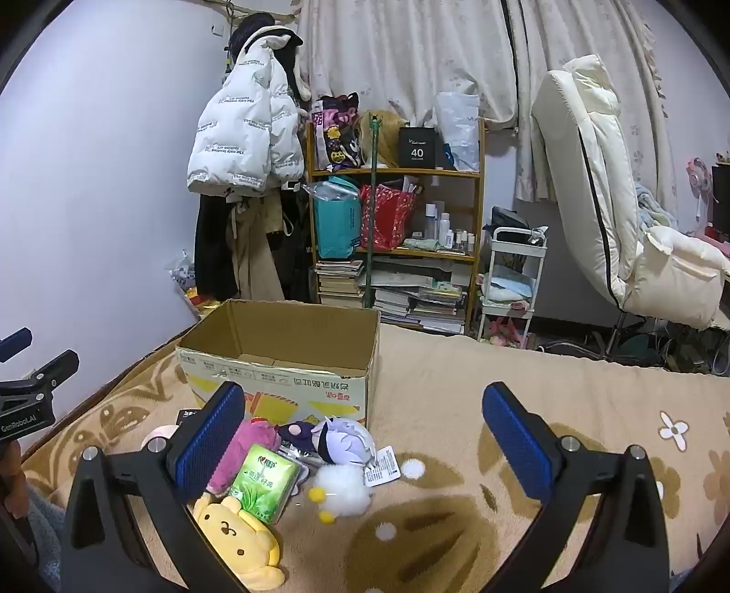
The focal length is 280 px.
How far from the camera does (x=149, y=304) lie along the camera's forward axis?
1.011m

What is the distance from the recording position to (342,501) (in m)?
0.204

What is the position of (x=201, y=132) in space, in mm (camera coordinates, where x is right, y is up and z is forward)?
(-552, 579, 713)

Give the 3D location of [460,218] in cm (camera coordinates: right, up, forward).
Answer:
(43.6, 38.3, 118.6)

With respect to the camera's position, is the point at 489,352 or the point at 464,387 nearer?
the point at 464,387

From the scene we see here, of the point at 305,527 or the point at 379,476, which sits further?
the point at 379,476

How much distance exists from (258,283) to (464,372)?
1.018 m

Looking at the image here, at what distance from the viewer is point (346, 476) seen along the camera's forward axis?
222 millimetres

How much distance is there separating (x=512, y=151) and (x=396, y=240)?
2.312 feet

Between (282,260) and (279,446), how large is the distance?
1.055 meters

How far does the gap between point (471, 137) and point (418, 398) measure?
3.088ft

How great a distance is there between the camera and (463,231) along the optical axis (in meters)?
1.097

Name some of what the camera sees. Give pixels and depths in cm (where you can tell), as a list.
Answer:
- pink plush (243, 448): 26.3 cm
- purple-haired doll (338, 438): 24.7 cm
- glossy green tissue pack (265, 484): 22.0 cm
- box (283, 361)
- plump yellow dog plush (242, 538)
- fleecy tan blanket (456, 379): 41.8 cm

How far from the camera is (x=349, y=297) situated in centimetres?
122.7

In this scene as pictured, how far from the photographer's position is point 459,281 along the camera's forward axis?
1143 millimetres

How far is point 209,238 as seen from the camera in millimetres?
1006

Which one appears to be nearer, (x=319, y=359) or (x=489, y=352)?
(x=319, y=359)

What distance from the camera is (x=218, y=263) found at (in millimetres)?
1052
